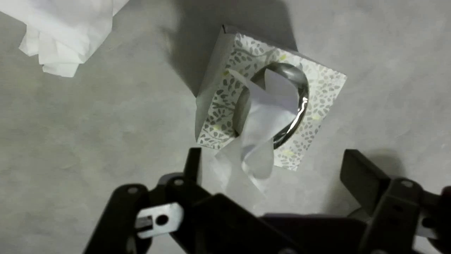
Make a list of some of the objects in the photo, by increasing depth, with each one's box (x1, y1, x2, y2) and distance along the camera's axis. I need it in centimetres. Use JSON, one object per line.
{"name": "white tissue", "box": [216, 69, 299, 206], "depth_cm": 16.9}
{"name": "patterned tissue box", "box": [196, 26, 346, 170], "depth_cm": 22.1}
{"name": "white tissue", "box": [0, 0, 128, 77], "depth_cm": 27.0}

